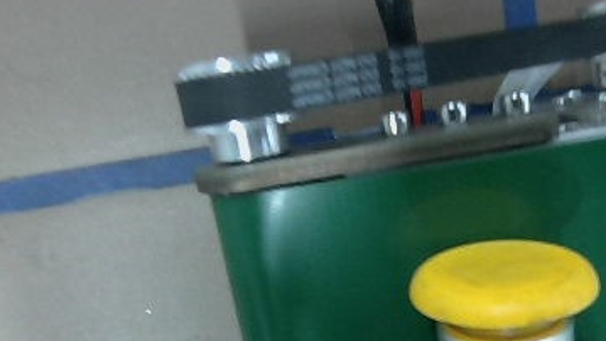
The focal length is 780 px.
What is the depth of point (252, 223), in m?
0.17
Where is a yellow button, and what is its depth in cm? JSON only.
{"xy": [498, 286], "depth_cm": 16.2}
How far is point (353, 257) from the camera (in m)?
0.18
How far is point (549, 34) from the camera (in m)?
0.19
